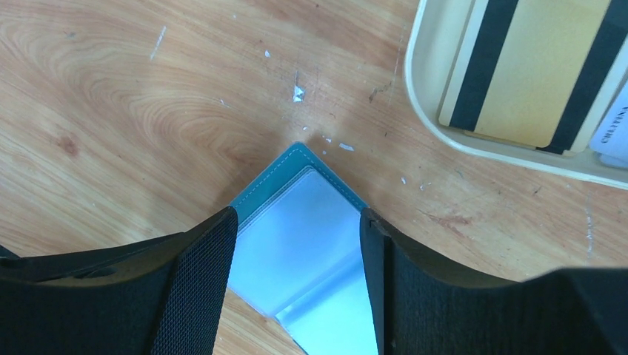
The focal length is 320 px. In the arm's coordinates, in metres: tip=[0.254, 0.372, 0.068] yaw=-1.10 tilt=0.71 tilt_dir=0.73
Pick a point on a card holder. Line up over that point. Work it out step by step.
Card holder: pixel (296, 222)
Going straight down, the gripper lands at: (308, 204)
Gap right in the image ≈ -0.007 m
Gap up in the image ≈ -0.011 m
Image right, in the arm's axes = (cos(yaw), sin(yaw)) = (cos(-1.10), sin(-1.10)) = (0.454, -0.891)
Image up, in the arm's axes = (-sin(yaw), cos(yaw)) = (0.891, 0.454)
Move = gap right · image right + gap up · image up = -0.007 · (0.454, -0.891) + (-0.011) · (0.891, 0.454) = (-0.013, 0.001) m
New position = tip + move = (0.254, 0.372) + (-0.013, 0.001) = (0.241, 0.373) m
Distance to move = √((-0.013)² + 0.001²) = 0.013 m
Already lined up (within 0.02 m)? 0.013 < 0.02, so yes
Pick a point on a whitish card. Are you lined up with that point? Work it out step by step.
Whitish card: pixel (611, 133)
Going straight down, the gripper lands at: (308, 204)
Gap right in the image ≈ 0.143 m
Gap up in the image ≈ 0.039 m
Image right, in the arm's axes = (cos(yaw), sin(yaw)) = (cos(-1.10), sin(-1.10)) = (0.454, -0.891)
Image up, in the arm's axes = (-sin(yaw), cos(yaw)) = (0.891, 0.454)
Move = gap right · image right + gap up · image up = 0.143 · (0.454, -0.891) + 0.039 · (0.891, 0.454) = (0.100, -0.110) m
New position = tip + move = (0.254, 0.372) + (0.100, -0.110) = (0.354, 0.262) m
Distance to move = √(0.100² + (-0.110)²) = 0.149 m
Lined up (within 0.02 m)? 0.149 ≥ 0.02, so no
